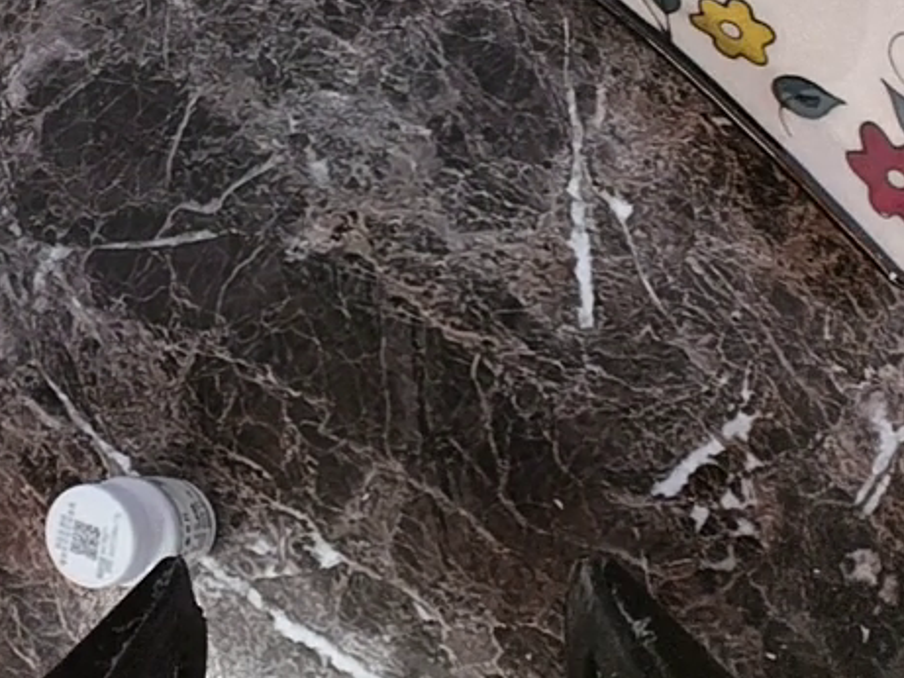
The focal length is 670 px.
Prompt: If I drag the white bottle at pixel (112, 530) straight toward the floral tile at pixel (865, 63), which way does it move in the image, left or right? Return JSON.
Response: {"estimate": "right"}

Prompt: Which direction, left or right, do you sweep the floral tile at pixel (865, 63) to get it closer to the gripper, as the camera sees it? Return JSON.
Response: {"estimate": "left"}

Prompt: Should the photographer's focus distance for the white bottle at pixel (112, 530) be set farther or nearer compared with that for the floral tile at pixel (865, 63)? Return JSON.
Response: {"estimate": "nearer"}

